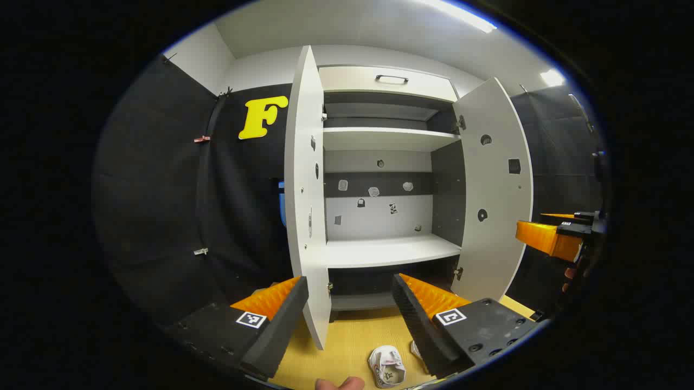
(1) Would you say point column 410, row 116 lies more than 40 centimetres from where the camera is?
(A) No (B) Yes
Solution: B
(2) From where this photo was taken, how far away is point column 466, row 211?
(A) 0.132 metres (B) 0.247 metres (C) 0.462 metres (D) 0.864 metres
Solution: C
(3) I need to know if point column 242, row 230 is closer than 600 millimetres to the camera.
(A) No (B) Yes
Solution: A
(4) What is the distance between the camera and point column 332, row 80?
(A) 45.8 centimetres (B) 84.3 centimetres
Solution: A
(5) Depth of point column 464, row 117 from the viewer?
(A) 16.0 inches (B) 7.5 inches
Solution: A
